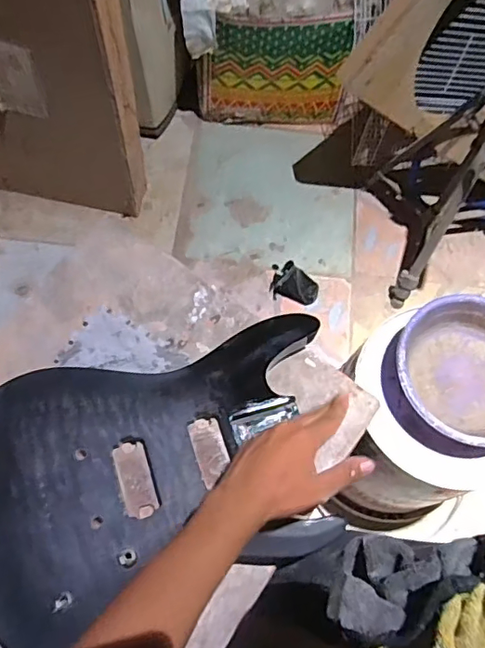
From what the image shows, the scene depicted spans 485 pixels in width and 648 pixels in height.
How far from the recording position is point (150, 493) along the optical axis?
56.1 centimetres

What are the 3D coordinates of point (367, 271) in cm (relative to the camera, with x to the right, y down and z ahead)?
(27.4, -11.2, 119.5)

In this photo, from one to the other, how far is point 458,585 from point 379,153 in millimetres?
1051

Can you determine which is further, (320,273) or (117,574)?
(320,273)

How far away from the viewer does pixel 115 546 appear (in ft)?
1.710

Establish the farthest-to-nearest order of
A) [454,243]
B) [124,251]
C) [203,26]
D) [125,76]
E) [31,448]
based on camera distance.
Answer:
1. [454,243]
2. [203,26]
3. [125,76]
4. [124,251]
5. [31,448]

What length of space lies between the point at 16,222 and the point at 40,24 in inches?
19.13

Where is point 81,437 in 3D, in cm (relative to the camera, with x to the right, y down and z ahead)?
(-17.4, 12.3, 55.8)

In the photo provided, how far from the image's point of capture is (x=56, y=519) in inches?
20.69

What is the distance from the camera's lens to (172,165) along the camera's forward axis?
49.49 inches

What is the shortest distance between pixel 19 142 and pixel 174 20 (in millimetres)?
407

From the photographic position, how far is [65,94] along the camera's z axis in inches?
36.50

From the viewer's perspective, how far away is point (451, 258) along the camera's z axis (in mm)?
1234

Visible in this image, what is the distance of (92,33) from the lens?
31.37 inches

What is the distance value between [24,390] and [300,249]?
0.780 metres

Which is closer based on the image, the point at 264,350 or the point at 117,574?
the point at 117,574

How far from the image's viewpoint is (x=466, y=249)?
4.063 feet

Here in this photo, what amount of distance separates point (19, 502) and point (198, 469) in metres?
0.189

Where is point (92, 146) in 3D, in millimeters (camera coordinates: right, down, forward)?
(-291, -339, 1027)

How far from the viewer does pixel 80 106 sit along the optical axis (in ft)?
3.109

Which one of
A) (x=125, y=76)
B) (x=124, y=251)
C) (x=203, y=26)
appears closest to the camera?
(x=124, y=251)

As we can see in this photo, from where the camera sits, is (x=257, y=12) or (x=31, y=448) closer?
(x=31, y=448)

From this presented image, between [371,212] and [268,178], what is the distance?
0.830 ft
